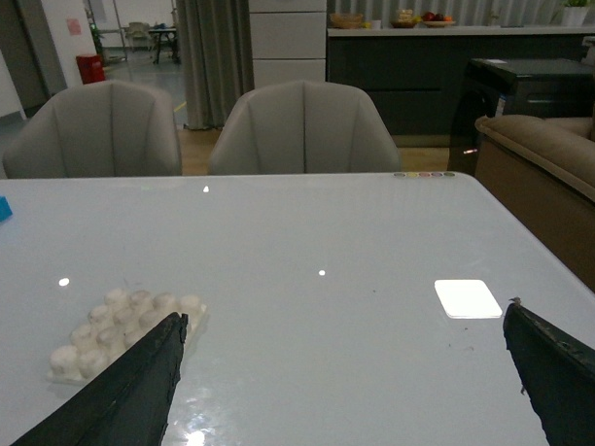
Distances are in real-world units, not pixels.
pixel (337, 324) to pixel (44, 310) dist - 0.376m
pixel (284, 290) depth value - 0.527m
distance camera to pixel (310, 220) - 0.706m
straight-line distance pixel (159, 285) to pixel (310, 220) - 0.289m
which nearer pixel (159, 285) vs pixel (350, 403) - Pixel (350, 403)
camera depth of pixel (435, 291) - 0.522m
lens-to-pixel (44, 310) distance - 0.491m
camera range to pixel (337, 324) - 0.469m
